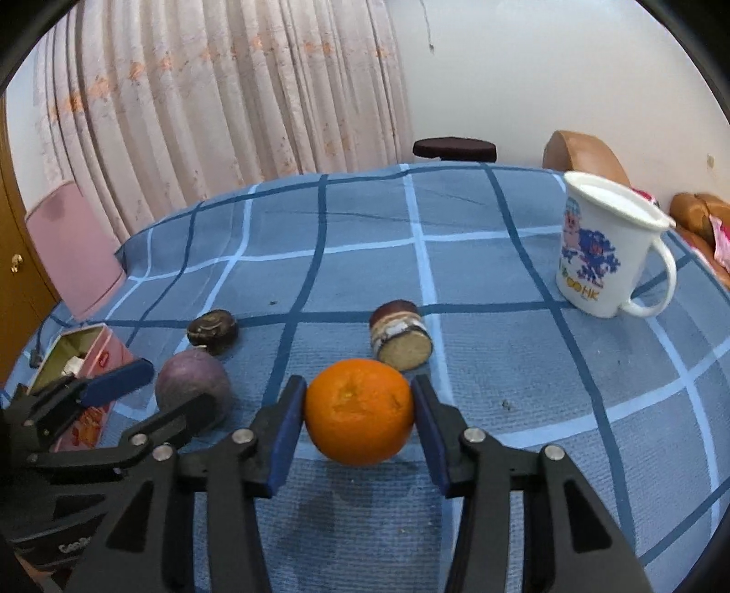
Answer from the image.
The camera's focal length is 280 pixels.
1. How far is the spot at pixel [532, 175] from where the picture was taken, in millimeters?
Close to 268 mm.
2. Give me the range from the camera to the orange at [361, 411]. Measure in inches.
Roughly 3.8 in from the viewpoint.
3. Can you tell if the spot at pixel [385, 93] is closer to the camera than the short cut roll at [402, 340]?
no
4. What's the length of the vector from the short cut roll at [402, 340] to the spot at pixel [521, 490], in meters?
I get 0.099 m.
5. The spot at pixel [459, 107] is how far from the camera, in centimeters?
173.7 cm from the camera.
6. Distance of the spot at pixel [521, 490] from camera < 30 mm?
no
